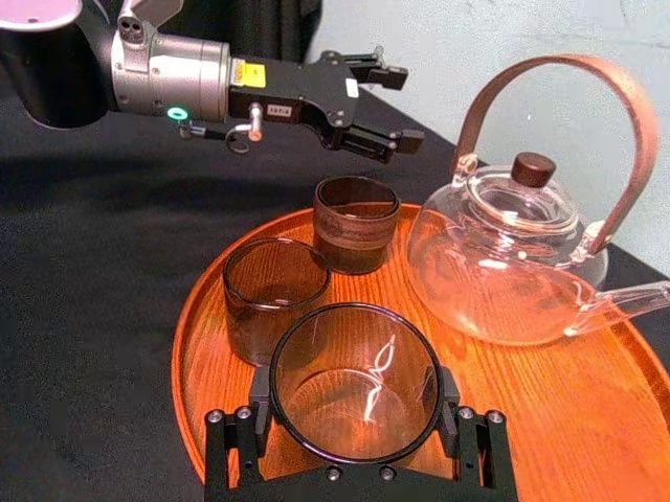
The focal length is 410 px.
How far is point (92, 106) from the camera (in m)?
0.294
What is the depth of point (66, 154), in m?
0.485
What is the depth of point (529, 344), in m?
0.290
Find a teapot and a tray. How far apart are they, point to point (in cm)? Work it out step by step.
Teapot: pixel (508, 264), depth ~ 27.1 cm
Tray: pixel (584, 402), depth ~ 26.9 cm
Difference across the image ~ 10.4 cm
Depth difference = 27.1 - 26.9 = 0.2 cm
Distance = sqrt(difference across the image**2 + depth difference**2) = sqrt(10.4**2 + 0.2**2) = 10.4 cm
